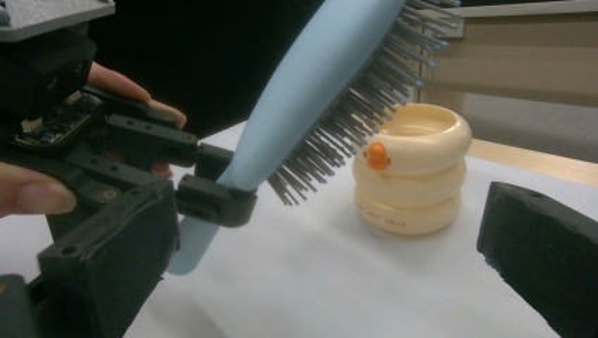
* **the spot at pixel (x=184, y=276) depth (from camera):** 28 cm
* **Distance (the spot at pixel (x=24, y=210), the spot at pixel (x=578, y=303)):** 18 cm
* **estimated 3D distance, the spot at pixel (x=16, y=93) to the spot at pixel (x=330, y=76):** 13 cm
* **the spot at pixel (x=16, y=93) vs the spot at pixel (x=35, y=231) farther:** the spot at pixel (x=35, y=231)
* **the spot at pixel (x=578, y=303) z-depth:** 6 cm
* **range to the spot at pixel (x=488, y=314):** 22 cm
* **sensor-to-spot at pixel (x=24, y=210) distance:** 13 cm
